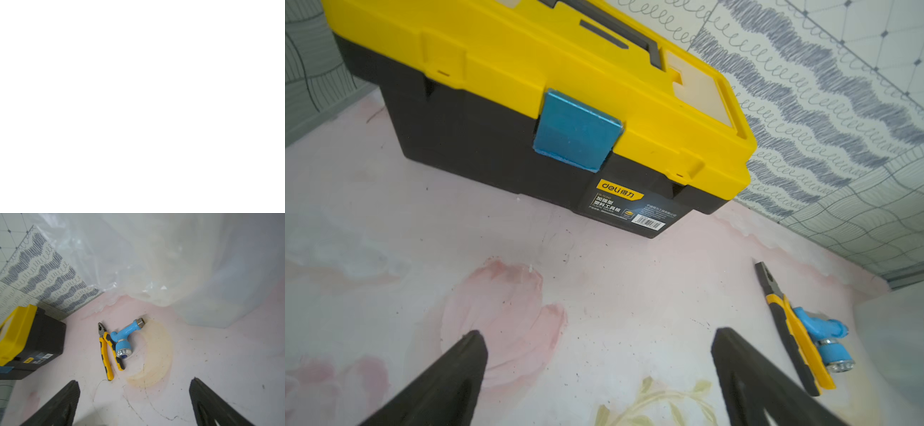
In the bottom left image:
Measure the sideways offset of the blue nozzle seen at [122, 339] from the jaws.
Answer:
Best guess: 2.7 centimeters to the left.
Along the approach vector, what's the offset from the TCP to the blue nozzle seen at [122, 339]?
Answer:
Close to 18.2 centimeters.
